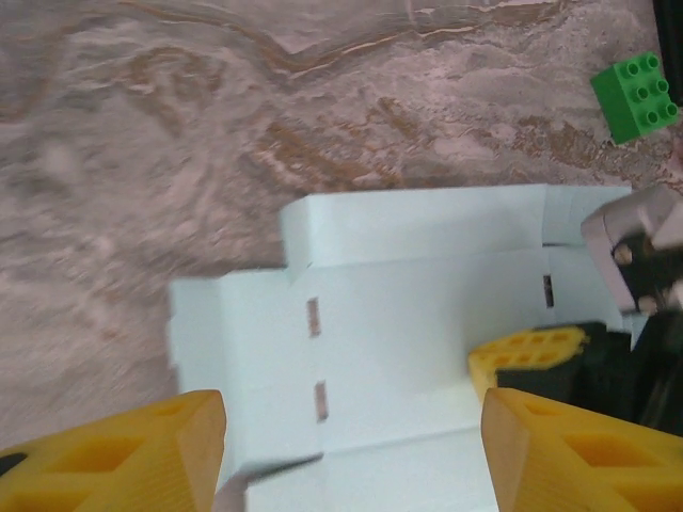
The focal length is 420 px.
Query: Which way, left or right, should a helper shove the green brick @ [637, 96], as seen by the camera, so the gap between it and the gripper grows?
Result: Right
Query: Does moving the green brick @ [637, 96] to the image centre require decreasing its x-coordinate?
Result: Yes
